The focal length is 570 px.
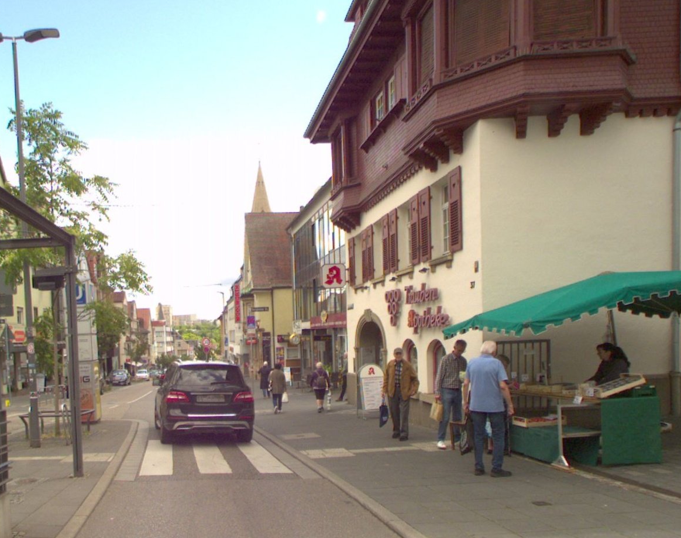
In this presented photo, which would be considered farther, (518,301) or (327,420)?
(327,420)

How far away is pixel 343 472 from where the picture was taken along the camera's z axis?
26.3 feet

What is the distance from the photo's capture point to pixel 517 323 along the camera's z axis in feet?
26.5

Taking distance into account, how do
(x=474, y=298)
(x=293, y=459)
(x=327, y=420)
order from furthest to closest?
(x=327, y=420) > (x=474, y=298) > (x=293, y=459)

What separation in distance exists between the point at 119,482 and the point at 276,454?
3.46m

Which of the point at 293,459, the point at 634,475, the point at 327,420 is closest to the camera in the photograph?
the point at 634,475

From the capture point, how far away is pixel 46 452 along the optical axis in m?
9.23

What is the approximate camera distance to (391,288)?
1543 cm

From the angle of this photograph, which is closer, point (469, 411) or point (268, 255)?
point (469, 411)

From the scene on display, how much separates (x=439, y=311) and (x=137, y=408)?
13487 mm

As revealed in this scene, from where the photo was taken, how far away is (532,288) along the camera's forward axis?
11077 mm

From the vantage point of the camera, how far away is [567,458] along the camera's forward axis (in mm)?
8789

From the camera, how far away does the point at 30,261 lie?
1002cm

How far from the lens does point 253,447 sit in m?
10.6

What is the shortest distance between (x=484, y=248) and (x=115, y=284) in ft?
25.0

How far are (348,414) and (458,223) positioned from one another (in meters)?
6.98

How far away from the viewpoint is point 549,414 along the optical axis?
1080 cm

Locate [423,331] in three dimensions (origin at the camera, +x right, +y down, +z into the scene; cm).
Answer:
(173, 142, 1343)

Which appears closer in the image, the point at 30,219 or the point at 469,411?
the point at 30,219

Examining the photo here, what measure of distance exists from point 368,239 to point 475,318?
849 centimetres

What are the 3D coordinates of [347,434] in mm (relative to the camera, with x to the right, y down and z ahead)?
(132, 3458, 12114)

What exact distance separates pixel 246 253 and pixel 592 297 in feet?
149

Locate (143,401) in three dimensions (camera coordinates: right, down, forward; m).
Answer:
(-9.16, 5.97, 24.81)
